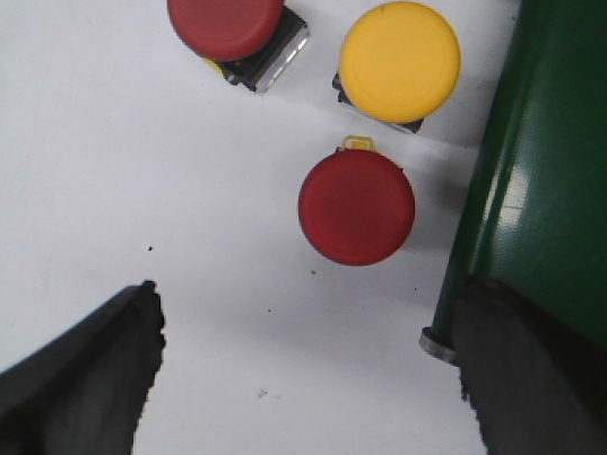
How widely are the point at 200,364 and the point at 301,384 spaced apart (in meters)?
0.049

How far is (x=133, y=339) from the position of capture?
0.108 m

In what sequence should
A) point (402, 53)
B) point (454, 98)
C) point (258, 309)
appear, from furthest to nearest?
1. point (258, 309)
2. point (454, 98)
3. point (402, 53)

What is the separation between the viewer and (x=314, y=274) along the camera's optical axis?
0.860 ft

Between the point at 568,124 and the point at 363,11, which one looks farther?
the point at 363,11

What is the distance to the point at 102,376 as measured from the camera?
92mm

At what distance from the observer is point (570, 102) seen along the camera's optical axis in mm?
176

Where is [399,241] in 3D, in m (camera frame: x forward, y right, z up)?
(0.181, 0.031, -0.004)

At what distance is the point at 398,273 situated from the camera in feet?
0.846

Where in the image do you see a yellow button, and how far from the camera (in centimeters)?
(398, 61), 17.4 centimeters

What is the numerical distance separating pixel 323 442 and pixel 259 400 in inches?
1.41

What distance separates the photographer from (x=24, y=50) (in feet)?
0.868

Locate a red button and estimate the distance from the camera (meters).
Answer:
(356,204), 0.180 meters

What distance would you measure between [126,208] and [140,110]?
0.048 metres

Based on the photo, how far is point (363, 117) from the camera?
251 millimetres

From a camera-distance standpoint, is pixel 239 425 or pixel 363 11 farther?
pixel 239 425

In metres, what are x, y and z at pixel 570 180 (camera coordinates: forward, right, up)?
(0.178, 0.086, 0.015)

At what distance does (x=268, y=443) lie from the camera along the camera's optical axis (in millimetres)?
273

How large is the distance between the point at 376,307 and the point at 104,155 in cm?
14.8
